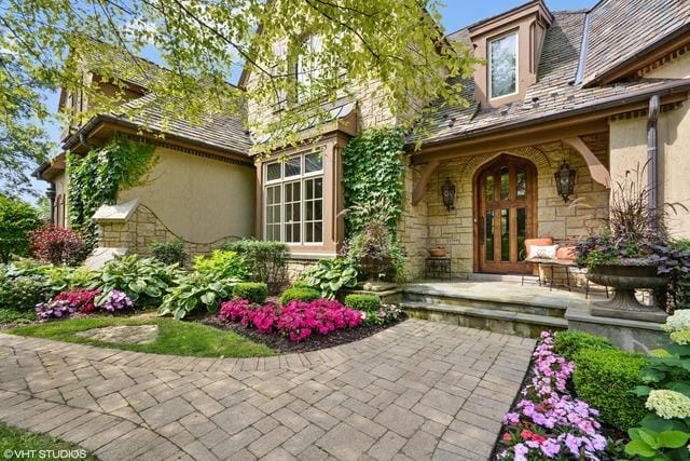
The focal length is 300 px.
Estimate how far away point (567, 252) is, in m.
5.303
